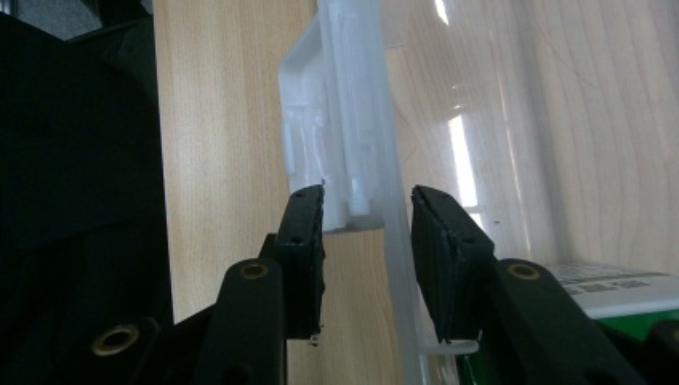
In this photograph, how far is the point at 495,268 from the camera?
0.229ft

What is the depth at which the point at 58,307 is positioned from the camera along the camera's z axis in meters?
0.192

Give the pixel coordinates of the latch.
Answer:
(341, 153)

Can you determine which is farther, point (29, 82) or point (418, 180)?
point (29, 82)

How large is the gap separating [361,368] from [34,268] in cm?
17.7

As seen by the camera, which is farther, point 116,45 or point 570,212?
point 116,45

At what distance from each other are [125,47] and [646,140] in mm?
375

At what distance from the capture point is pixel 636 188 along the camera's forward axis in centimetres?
16.1

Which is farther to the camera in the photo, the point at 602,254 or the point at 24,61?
the point at 24,61

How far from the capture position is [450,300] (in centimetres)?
7.4

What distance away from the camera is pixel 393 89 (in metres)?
0.181

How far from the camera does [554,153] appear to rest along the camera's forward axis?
167 millimetres

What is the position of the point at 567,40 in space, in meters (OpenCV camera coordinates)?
(0.114, -0.075, 0.171)

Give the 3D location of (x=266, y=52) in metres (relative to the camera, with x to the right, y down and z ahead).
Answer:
(-0.040, -0.077, 0.192)

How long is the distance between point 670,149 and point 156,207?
289 millimetres

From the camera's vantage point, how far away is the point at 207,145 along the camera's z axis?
7.51 inches

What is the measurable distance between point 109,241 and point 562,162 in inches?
10.03

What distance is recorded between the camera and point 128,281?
0.220 meters
